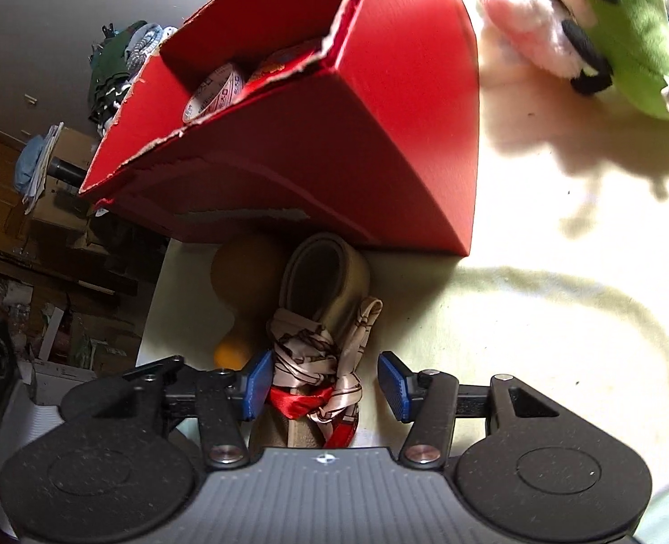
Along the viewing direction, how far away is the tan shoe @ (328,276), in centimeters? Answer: 16.0 cm
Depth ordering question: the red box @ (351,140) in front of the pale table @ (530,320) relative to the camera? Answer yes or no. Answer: Yes
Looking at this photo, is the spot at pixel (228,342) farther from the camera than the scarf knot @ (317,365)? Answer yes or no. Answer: Yes
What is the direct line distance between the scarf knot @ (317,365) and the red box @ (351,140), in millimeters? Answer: 88 mm
